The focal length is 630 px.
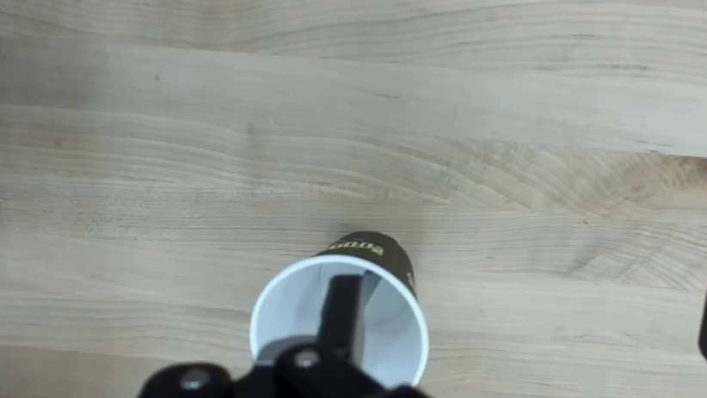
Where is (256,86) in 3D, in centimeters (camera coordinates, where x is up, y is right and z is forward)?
(7.0, -5.9, 40.5)

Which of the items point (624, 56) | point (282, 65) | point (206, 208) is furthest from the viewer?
point (206, 208)

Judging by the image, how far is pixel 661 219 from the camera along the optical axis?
0.377 meters

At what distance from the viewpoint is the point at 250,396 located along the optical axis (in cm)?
11.3

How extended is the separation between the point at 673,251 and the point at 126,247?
358mm

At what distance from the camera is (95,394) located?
0.468m

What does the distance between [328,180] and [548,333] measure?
0.175 metres

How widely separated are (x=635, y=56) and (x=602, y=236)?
11.1cm

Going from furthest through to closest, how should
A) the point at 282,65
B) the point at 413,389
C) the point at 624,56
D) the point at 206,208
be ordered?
the point at 206,208, the point at 282,65, the point at 624,56, the point at 413,389

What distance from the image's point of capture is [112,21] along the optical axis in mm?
413

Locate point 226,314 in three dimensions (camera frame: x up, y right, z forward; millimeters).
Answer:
(-79, -86, 439)

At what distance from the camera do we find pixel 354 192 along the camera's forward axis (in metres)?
0.407

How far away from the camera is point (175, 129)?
0.420 metres

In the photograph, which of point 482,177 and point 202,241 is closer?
point 482,177

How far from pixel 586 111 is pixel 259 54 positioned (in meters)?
0.203

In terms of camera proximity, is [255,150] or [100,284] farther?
[100,284]

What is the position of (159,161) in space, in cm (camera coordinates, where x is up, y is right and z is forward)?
(2.4, -12.4, 42.6)

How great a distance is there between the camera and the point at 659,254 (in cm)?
38.0

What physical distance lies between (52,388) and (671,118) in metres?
0.460

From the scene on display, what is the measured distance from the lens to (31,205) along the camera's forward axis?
447mm

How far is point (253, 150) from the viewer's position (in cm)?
41.3

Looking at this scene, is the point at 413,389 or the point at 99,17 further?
the point at 99,17

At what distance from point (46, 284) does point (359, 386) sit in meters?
0.411
